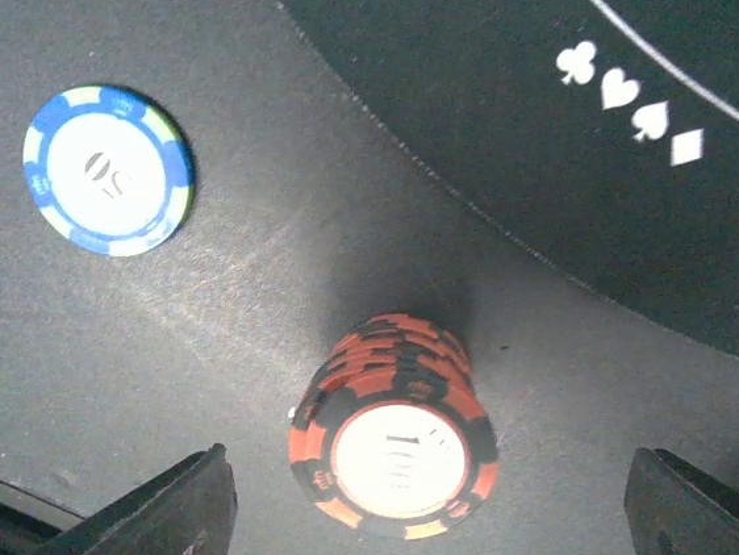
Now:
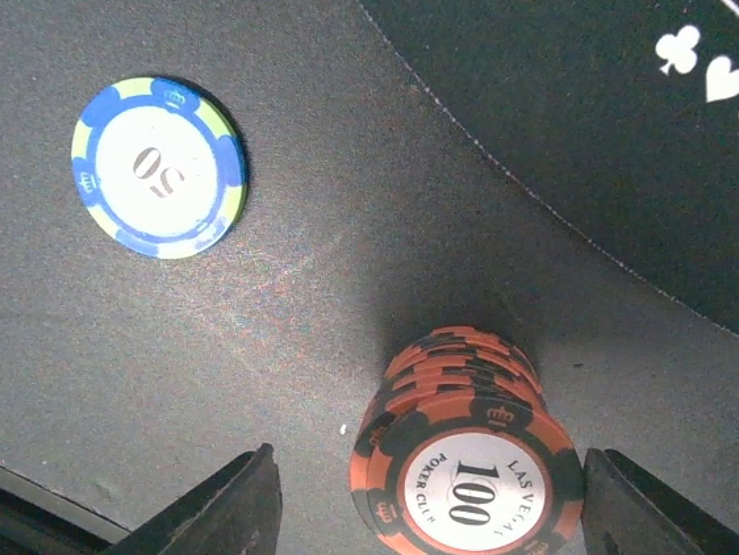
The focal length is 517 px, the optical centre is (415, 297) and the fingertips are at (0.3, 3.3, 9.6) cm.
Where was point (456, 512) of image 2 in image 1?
[385, 478]
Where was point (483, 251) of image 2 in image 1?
[413, 244]
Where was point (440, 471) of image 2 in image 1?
[369, 441]
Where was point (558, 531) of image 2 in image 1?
[476, 492]
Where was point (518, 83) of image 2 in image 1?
[437, 92]
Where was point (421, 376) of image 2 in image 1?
[352, 357]
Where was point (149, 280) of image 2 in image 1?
[102, 277]
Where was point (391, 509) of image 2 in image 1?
[326, 477]
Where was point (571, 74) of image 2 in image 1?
[484, 83]
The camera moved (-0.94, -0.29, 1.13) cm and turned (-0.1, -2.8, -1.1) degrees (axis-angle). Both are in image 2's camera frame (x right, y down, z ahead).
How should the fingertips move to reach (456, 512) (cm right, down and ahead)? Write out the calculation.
In image 1: (385, 478)
Lens distortion: small
Without the rotation = (385, 478) rotated by (0.1, 2.8, 1.1) degrees = (407, 476)
Shift in x = 407 - 456 = -49 px
Pixels from centre = 407 - 415 = -8 px
Depth = (focal length * move right - pixels from centre * move ahead) / shift = (517 * (-0.94) - (-8) * 1.13) / (-49) = (-485.98 - (-9.04)) / (-49) = -476.94 / (-49) = 9.7 cm
Right of the camera = (x - centre x) * depth / focal length = (456 - 415) * 9.7 / 517 = 0.8 cm
Down from the camera = (y - centre y) * depth / focal length = (512 - 297) * 9.7 / 517 = 4.0 cm
Offset = (right, down, depth) - fingertips = (0.8, 4.0, 9.7) - (0.3, 3.3, 9.6) = (0.5, 0.7, 0.1) cm
Is that point where the fingertips would close? yes
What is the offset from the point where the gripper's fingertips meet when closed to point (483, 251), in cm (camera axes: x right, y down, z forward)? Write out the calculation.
In image 1: (413, 244)
Lens distortion: small
Without the rotation = (413, 244) rotated by (0.1, 2.8, 1.1) degrees = (439, 243)
Shift in x = 439 - 483 = -44 px
Pixels from centre = 439 - 415 = 24 px
Depth = (focal length * move right - pixels from centre * move ahead) / shift = (517 * (-0.94) - 24 * 1.13) / (-44) = (-485.98 - 27.12) / (-44) = -513.1 / (-44) = 11.7 cm
Right of the camera = (x - centre x) * depth / focal length = (483 - 415) * 11.7 / 517 = 1.5 cm
Down from the camera = (y - centre y) * depth / focal length = (251 - 297) * 11.7 / 517 = -1.0 cm
Offset = (right, down, depth) - fingertips = (1.5, -1.0, 11.7) - (0.3, 3.3, 9.6) = (1.2, -4.3, 2.1) cm
Is that point where the fingertips would close? no
